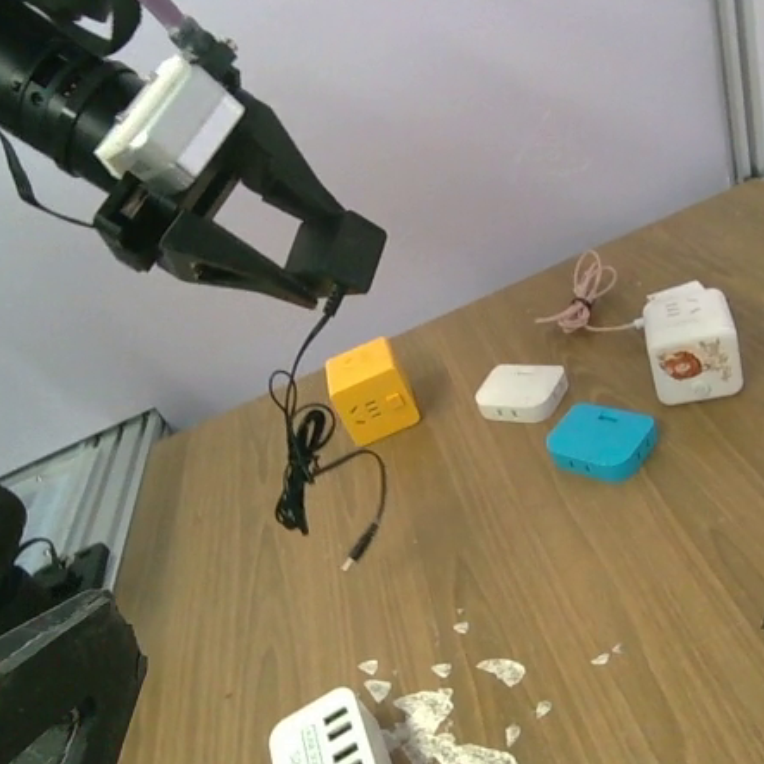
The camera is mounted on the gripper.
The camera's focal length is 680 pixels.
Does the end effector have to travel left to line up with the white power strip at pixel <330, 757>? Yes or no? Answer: yes
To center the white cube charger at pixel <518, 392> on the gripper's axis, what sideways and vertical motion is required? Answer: You'd move 2.1 inches right and 6.2 inches down.
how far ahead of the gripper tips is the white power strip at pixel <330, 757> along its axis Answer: 5.4 inches more.
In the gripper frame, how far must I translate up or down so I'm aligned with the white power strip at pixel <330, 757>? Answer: 8.8 inches down relative to the gripper axis.
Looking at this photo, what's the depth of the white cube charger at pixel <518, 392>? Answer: Depth: 20.6 inches.
